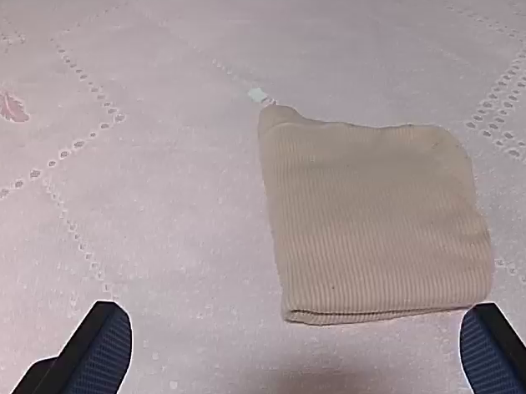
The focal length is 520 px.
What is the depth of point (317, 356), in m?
0.40
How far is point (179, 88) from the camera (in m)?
0.73
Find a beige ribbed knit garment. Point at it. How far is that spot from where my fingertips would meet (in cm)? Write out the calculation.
Where the fingertips would meet: at (295, 309), depth ≈ 13.1 cm
Beige ribbed knit garment: at (380, 229), depth ≈ 46.1 cm
Ahead = object depth - fingertip depth = 46.1 - 13.1 = 33.0 cm
Right of the fingertips ≈ 7.6 cm
Down from the fingertips ≈ 1.4 cm
Straight-line distance = sqrt(ahead^2 + right^2 + down^2) = sqrt(33.0^2 + 7.6^2 + 1.4^2) = 33.9 cm
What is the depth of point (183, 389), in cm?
38.1
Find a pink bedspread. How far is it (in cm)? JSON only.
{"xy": [69, 157], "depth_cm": 61.3}
